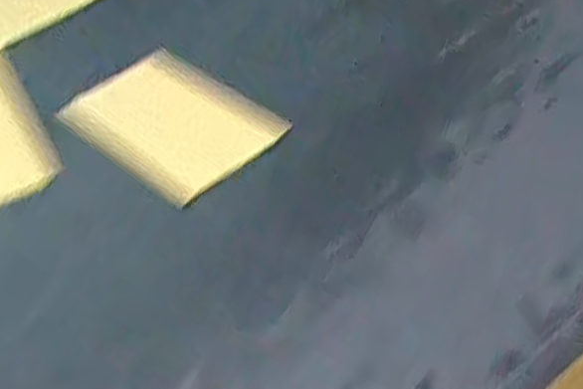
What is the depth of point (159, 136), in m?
0.829
